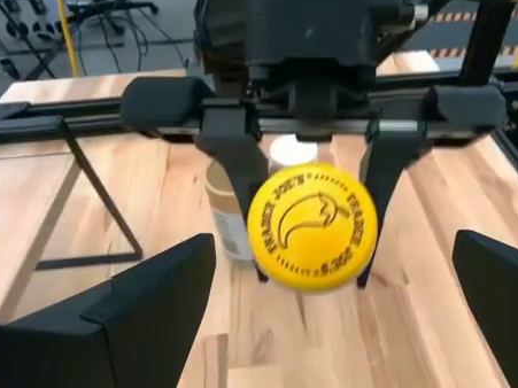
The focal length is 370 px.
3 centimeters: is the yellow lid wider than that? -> yes
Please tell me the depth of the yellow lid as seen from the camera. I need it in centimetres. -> 13.5 centimeters
